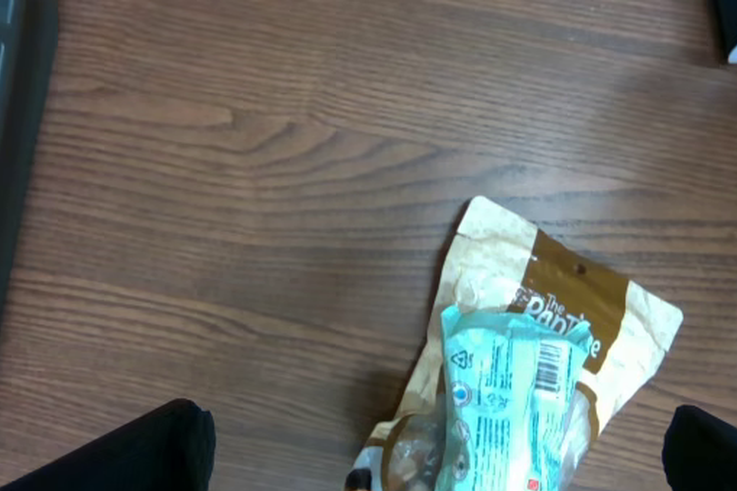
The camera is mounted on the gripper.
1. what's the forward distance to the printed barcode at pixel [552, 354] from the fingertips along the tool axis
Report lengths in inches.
Looking down the gripper's axis, the fingertips are behind the printed barcode at pixel [552, 354] by 5.0 in.
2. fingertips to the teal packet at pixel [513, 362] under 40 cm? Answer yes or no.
Yes.
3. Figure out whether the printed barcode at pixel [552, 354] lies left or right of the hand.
To center on the printed barcode at pixel [552, 354], the arm must translate right.
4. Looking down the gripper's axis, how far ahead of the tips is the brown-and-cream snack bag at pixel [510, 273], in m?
Measured along the approach axis, the fingertips are short of the brown-and-cream snack bag at pixel [510, 273] by 0.162 m.
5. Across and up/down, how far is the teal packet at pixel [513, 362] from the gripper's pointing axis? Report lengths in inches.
The alignment correction needed for the teal packet at pixel [513, 362] in the gripper frame is 1.7 in to the right and 3.2 in down.
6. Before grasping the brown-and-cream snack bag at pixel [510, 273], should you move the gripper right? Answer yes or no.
Yes.
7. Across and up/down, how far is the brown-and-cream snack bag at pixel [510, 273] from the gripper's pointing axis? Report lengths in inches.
The sideways and vertical offset from the gripper's axis to the brown-and-cream snack bag at pixel [510, 273] is 1.8 in to the right and 1.9 in down.
